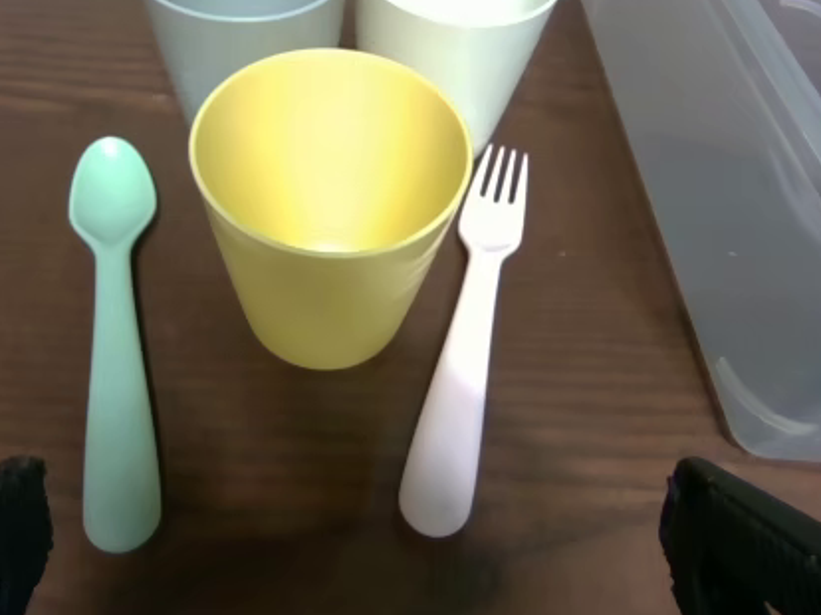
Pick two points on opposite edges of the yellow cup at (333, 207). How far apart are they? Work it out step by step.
Actual span: about 7.1 cm
Edge pixels: (190, 139), (433, 255)
Span in pixels = sqrt((433 - 190)^2 + (255 - 139)^2) = 269 px
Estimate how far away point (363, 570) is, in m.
0.187
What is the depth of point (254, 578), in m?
0.185
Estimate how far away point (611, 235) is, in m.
0.266
